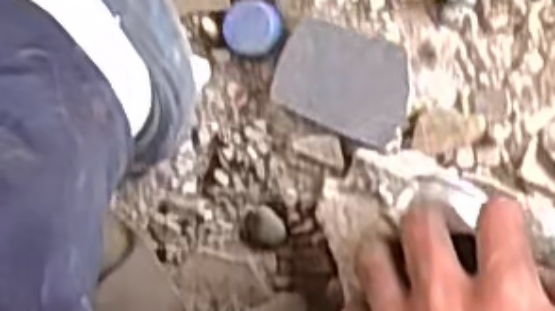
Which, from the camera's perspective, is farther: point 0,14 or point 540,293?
point 0,14

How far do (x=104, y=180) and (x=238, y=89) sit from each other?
0.372ft

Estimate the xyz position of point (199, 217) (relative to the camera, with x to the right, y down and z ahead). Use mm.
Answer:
(-45, 36, 625)

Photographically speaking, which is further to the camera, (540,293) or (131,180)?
(131,180)

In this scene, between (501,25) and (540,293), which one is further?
(501,25)

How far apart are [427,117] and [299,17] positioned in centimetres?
9.1

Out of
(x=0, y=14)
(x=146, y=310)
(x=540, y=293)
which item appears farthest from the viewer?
(x=146, y=310)

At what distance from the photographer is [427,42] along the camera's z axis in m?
0.599

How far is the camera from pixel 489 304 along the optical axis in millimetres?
411

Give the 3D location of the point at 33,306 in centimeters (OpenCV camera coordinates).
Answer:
(-9.7, 6.0, 43.7)

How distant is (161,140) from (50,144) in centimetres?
12.0

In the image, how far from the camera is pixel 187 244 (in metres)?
0.625

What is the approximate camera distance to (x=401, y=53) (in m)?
0.588

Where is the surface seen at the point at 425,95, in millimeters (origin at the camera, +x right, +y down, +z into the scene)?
(81, -33, 596)

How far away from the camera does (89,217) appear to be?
51.7 cm

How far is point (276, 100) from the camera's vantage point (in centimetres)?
61.2

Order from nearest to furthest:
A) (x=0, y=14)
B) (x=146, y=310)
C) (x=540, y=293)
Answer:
(x=540, y=293), (x=0, y=14), (x=146, y=310)

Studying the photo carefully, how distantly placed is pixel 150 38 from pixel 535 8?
0.212 meters

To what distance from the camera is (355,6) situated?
0.602m

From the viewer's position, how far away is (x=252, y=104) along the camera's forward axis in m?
0.620

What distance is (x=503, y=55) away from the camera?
1.972ft

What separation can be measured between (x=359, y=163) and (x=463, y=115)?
0.205 feet

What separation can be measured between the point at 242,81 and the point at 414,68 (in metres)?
0.098
